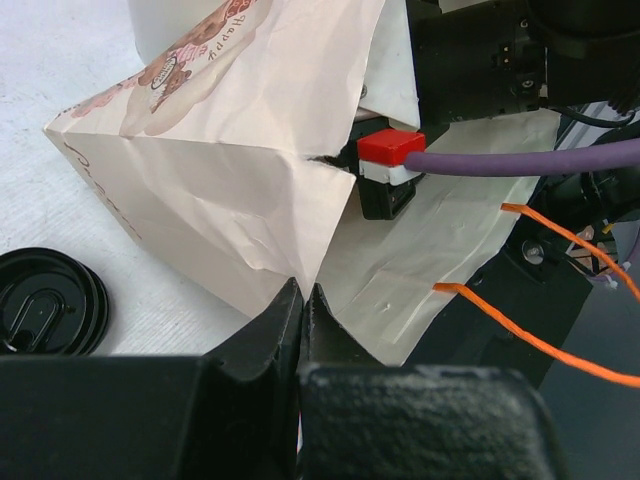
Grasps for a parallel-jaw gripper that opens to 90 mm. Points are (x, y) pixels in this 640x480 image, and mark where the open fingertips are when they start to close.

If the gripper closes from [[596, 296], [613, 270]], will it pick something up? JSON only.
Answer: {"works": true}

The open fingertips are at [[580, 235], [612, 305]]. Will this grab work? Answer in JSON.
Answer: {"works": false, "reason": "blocked"}

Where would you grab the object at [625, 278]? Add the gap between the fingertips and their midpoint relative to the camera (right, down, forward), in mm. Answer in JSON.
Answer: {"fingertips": [[602, 297], [616, 278]], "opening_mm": 38, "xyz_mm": [350, 52, 467]}

